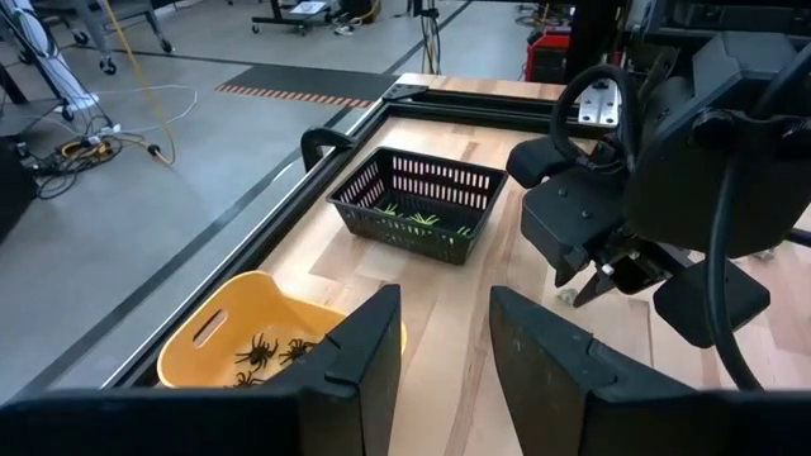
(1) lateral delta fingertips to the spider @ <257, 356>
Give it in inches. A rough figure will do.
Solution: 5 inches left
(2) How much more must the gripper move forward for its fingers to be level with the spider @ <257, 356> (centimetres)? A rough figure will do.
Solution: 18 centimetres
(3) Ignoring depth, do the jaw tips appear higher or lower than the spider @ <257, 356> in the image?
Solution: higher
